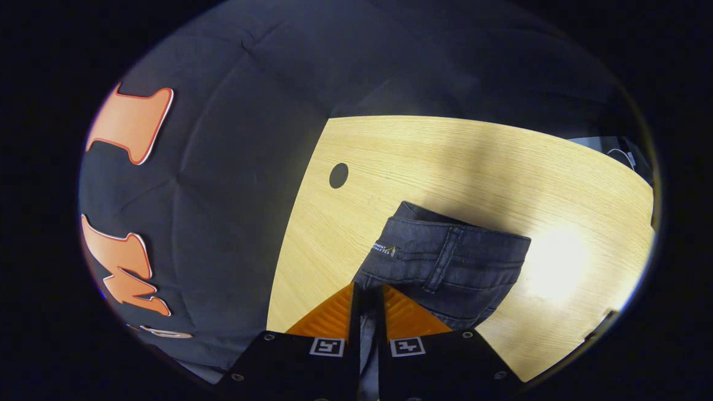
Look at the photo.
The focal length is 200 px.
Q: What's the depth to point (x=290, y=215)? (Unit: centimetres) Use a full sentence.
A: Point (x=290, y=215) sits 48.3 cm from the camera.
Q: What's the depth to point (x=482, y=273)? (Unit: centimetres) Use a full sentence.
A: Point (x=482, y=273) sits 13.9 cm from the camera.
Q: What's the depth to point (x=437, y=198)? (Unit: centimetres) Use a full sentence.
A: Point (x=437, y=198) sits 24.0 cm from the camera.
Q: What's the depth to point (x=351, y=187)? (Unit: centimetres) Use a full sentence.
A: Point (x=351, y=187) sits 35.3 cm from the camera.
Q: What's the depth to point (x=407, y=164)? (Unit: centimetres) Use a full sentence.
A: Point (x=407, y=164) sits 28.4 cm from the camera.
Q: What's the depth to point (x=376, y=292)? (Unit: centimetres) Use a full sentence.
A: Point (x=376, y=292) sits 12.0 cm from the camera.
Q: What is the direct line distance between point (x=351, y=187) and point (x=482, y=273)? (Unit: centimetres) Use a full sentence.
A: The estimated distance from point (x=482, y=273) to point (x=351, y=187) is 26.6 cm.
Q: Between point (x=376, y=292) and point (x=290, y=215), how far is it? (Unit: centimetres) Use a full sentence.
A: The straight-line distance between point (x=290, y=215) and point (x=376, y=292) is 40.8 cm.
